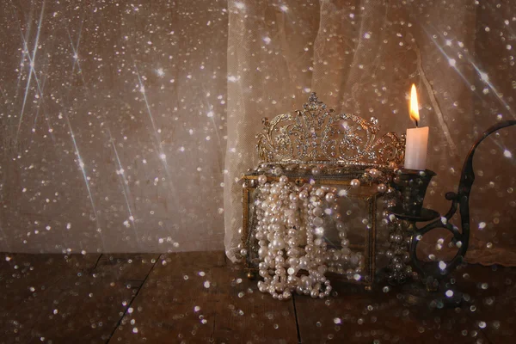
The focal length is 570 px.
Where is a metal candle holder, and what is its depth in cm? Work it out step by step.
Location: (419, 213)
Endpoints: (427, 289), (493, 125)
Span in the image = sqrt((493 - 427)**2 + (289 - 125)**2) = 177 px
Actual span ~ 16.1 cm
Depth = focal length * actual span / span in the image = 570 * 16.1 / 177 = 51.8 cm
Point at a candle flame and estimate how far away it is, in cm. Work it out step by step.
Location: (414, 105)
Endpoints: (413, 83), (416, 125)
Span in the image = sqrt((416 - 413)**2 + (125 - 83)**2) = 42 px
Actual span ~ 3.8 cm
Depth = focal length * actual span / span in the image = 570 * 3.8 / 42 = 51.6 cm
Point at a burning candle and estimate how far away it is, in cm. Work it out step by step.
Location: (415, 138)
Endpoints: (414, 84), (416, 168)
Span in the image = sqrt((416 - 414)**2 + (168 - 84)**2) = 84 px
Actual span ~ 7.5 cm
Depth = focal length * actual span / span in the image = 570 * 7.5 / 84 = 50.9 cm
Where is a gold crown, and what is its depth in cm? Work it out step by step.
Location: (327, 139)
Endpoints: (258, 134), (404, 144)
Span in the image = sqrt((404 - 258)**2 + (144 - 134)**2) = 146 px
Actual span ~ 15.2 cm
Depth = focal length * actual span / span in the image = 570 * 15.2 / 146 = 59.3 cm
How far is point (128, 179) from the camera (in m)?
0.688
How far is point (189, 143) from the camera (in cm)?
68.5
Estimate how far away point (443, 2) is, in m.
0.632
